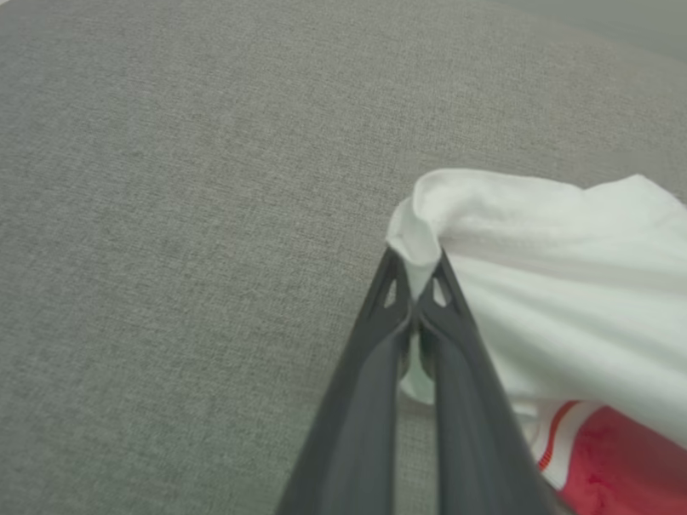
Is the spot at (x=21, y=351) farther from the camera than the spot at (x=175, y=176)? Return a boolean.
False

What's the front-to-back distance from the spot at (x=75, y=500) to the spot at (x=31, y=193), relative to the camera? Give it in centimeters.
4.5 centimeters.

Give me the depth of the spot at (x=281, y=352). Give it in centimeters.
15.2 centimeters.

Range to the spot at (x=639, y=126)? Give it in centimeters.
23.6 centimeters.

I want to know how far the spot at (x=116, y=45) is from the camera. Give it in centimeters.
23.7 centimeters.

How far off is the spot at (x=281, y=352) from the spot at (x=175, y=176)? Give it in centimeters.
9.1 centimeters.

Can you estimate how far the spot at (x=639, y=126) is from the spot at (x=31, y=193)? Give it in centimeters.
32.3 centimeters.

Work out how far the spot at (x=21, y=351) is from the spot at (x=116, y=45). Give it in centimeters.
17.4 centimeters.

